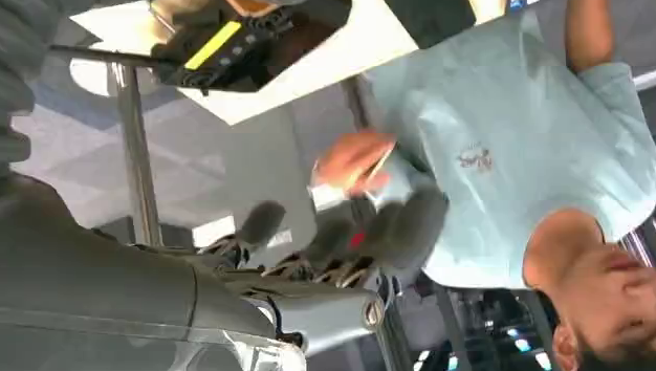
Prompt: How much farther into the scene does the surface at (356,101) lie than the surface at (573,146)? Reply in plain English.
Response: Around 90.9cm deeper.

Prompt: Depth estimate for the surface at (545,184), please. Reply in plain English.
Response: Around 64.9cm.

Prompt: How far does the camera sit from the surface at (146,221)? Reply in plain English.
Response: 149.1cm from the camera.

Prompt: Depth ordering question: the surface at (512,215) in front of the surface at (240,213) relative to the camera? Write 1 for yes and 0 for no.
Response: 1

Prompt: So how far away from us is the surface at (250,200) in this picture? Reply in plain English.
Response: The depth is 120.2cm.

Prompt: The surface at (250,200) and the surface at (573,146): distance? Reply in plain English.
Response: 79.4cm

